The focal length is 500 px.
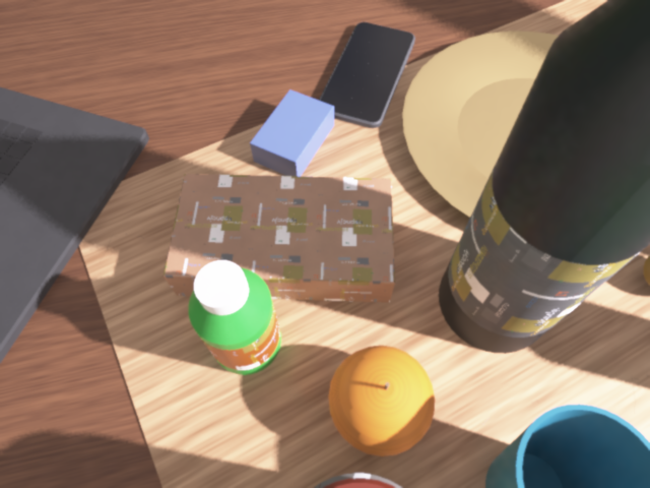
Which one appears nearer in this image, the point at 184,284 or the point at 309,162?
the point at 184,284

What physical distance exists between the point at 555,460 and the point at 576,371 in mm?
74

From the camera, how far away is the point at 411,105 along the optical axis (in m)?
0.49

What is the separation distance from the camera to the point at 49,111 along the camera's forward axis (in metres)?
0.50

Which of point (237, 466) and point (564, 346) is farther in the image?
point (564, 346)

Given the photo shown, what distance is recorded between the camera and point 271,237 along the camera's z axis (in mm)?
391

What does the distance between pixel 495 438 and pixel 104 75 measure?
512 millimetres

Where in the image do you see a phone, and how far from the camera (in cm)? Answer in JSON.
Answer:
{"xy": [368, 73], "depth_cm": 51.9}

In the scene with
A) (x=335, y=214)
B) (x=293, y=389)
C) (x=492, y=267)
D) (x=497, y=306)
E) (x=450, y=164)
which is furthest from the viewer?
(x=450, y=164)

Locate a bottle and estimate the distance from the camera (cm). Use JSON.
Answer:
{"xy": [235, 317], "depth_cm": 30.4}

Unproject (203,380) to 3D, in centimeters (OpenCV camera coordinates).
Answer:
(-9.2, 10.3, 37.8)

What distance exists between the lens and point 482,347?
0.38m

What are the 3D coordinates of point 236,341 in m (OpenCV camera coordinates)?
(-0.055, 0.061, 0.312)

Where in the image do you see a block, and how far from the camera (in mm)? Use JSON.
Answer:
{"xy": [293, 134], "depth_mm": 456}

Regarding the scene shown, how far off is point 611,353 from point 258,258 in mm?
281

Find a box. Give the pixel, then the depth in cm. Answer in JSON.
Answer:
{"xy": [287, 234], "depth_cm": 39.2}

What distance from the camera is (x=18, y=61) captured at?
0.55 m

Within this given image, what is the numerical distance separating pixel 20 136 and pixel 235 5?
279mm

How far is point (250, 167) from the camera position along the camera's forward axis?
473 millimetres

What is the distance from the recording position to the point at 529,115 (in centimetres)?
22.1

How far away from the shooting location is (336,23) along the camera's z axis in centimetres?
57.1
